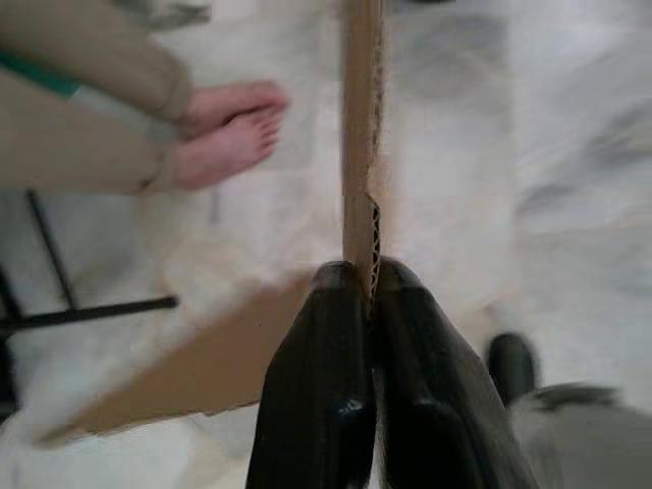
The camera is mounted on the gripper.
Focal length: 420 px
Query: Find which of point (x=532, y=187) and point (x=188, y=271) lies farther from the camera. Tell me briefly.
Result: Looks like point (x=188, y=271).
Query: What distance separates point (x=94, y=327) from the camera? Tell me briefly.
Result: Roughly 85.8 cm.
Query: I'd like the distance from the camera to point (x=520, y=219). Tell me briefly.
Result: 64.0 cm.
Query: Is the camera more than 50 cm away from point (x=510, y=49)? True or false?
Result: True.
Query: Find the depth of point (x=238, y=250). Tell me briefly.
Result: The camera is 78.8 cm from point (x=238, y=250).
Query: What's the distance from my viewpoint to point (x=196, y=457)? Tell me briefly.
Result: 72.2 cm.
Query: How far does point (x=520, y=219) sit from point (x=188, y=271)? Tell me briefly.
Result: Around 60.6 cm.
